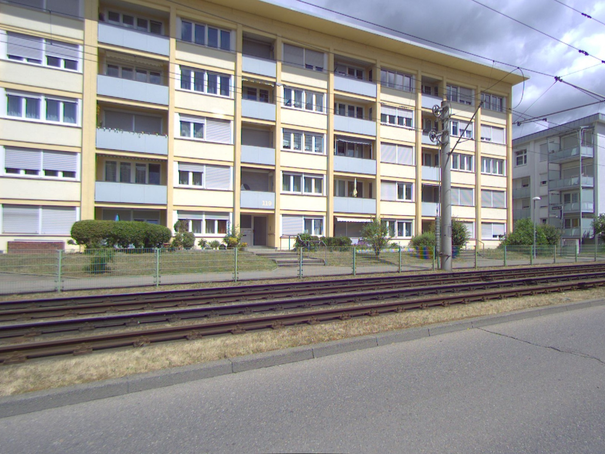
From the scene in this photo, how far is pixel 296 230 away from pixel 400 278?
803 cm

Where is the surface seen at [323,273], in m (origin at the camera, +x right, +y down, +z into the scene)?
(0.83, 1.74, 14.49)

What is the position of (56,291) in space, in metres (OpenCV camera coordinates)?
(-6.51, 1.65, 9.90)

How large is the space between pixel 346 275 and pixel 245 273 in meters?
3.88

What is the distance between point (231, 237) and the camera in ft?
65.0

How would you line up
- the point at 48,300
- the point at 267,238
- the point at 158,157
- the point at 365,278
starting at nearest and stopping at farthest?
the point at 48,300, the point at 365,278, the point at 158,157, the point at 267,238

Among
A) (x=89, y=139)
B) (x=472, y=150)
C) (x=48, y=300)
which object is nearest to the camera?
(x=48, y=300)

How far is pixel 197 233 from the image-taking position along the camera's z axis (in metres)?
21.2

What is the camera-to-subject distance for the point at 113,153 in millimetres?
19478

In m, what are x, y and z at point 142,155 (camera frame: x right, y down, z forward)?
(-8.93, -3.81, 20.86)

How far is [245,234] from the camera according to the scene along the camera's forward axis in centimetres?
2343

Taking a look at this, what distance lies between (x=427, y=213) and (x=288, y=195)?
11.3 m

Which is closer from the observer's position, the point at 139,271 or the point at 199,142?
the point at 139,271

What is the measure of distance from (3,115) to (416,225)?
82.3ft

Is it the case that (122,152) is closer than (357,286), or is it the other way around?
(357,286)

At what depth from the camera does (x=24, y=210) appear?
1800 cm

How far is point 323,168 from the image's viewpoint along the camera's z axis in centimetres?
2468

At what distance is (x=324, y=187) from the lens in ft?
81.1

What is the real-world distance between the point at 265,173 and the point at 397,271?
459 inches

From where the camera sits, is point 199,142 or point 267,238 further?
point 267,238

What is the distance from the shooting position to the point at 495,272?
49.6 ft

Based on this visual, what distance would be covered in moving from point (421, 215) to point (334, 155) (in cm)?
839

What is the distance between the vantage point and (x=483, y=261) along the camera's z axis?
19.3 meters
